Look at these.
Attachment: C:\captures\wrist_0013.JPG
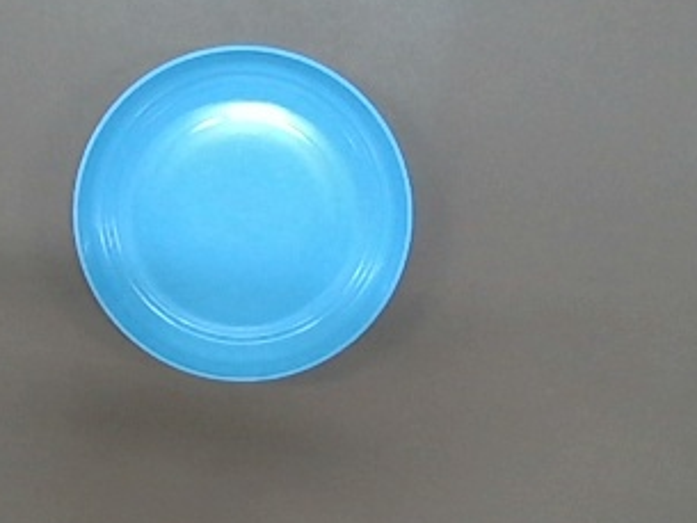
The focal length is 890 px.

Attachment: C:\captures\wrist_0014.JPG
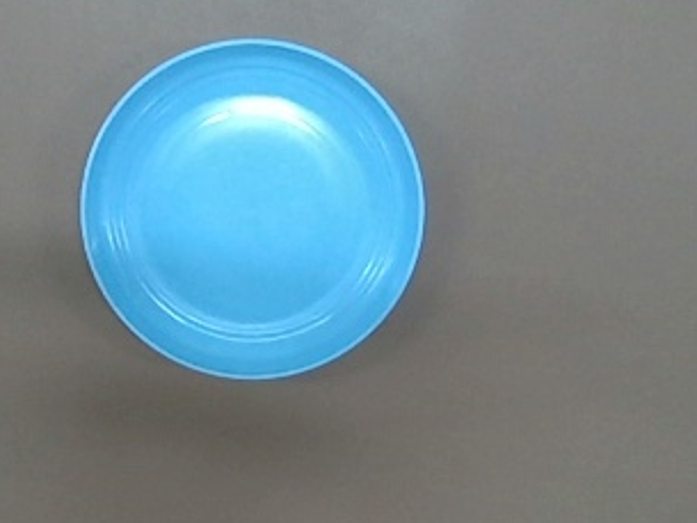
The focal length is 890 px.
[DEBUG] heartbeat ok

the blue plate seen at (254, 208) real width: 0.20m
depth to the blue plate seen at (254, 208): 0.53m
